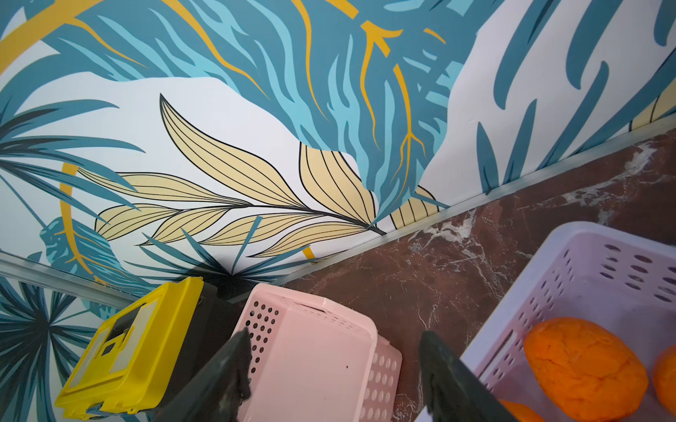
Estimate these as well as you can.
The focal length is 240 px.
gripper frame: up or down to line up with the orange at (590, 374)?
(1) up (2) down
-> (2) down
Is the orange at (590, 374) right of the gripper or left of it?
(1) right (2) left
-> (1) right
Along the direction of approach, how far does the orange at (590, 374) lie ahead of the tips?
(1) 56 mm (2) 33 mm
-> (2) 33 mm
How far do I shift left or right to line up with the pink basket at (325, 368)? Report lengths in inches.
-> Left by 0.4 in.
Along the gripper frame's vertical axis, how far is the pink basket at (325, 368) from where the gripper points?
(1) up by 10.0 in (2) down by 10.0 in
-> (2) down by 10.0 in
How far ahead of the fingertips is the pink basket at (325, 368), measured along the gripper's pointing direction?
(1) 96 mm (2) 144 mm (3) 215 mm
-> (2) 144 mm
